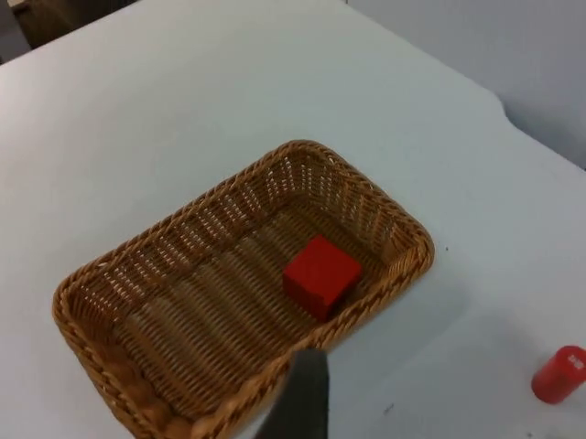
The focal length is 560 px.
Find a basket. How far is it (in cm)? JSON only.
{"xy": [302, 145], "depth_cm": 55.9}
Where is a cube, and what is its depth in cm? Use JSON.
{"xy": [321, 273], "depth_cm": 47.4}
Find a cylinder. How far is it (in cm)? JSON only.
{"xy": [559, 373], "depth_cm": 43.2}
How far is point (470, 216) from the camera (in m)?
0.588
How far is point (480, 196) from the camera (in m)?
0.603
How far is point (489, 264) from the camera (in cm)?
55.3
